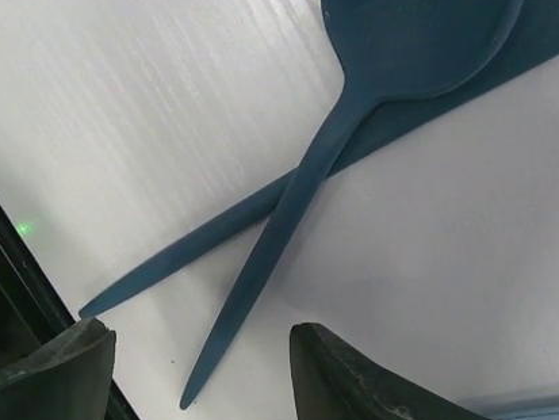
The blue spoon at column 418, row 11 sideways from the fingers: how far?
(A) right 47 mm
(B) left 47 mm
(A)
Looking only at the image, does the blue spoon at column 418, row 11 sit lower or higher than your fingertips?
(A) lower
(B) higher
(B)
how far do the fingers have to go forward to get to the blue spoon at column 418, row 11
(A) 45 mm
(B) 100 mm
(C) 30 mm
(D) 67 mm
(C)
